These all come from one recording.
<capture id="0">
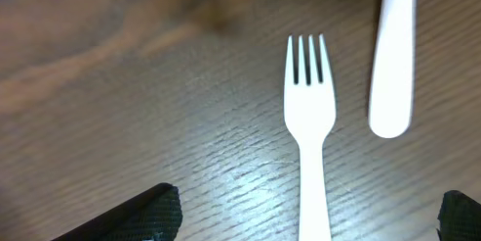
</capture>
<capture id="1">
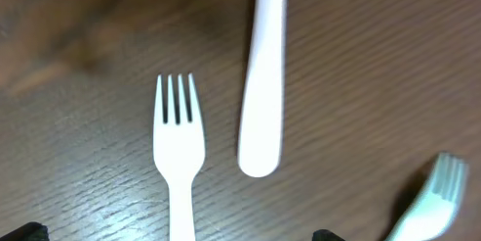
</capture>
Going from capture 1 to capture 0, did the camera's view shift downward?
yes
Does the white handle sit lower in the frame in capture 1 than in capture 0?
yes
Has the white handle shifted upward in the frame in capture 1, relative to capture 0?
no
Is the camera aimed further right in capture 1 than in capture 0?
yes
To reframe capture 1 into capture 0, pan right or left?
left
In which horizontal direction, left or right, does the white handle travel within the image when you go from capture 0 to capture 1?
left
